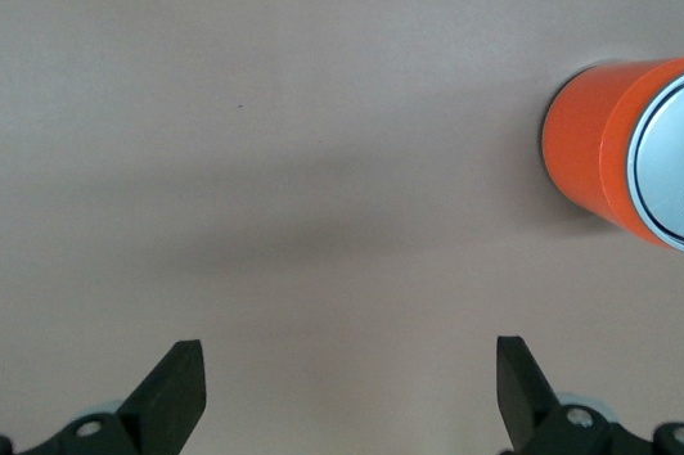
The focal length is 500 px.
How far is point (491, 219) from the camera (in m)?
0.630
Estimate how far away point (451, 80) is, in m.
0.603
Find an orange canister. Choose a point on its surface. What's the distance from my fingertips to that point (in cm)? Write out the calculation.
Where the fingertips would meet: at (351, 347), depth ≈ 16.4 cm
Orange canister: at (673, 148), depth ≈ 41.2 cm
Ahead = object depth − fingertip depth = 41.2 − 16.4 = 24.8 cm
Right of the fingertips ≈ 25.2 cm
Down from the fingertips ≈ -7.5 cm
Distance = √(ahead² + right² + down²) = √(24.8² + 25.2² + (-7.5)²) = 36.1 cm
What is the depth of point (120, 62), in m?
0.599
